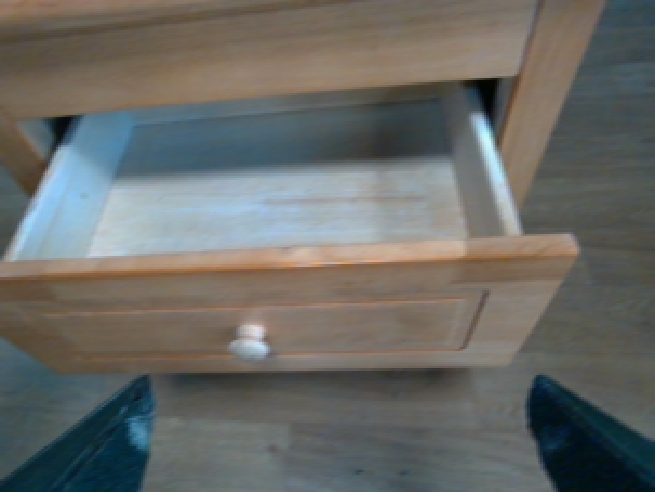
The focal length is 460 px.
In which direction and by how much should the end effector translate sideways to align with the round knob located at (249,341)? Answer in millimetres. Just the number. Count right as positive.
-38
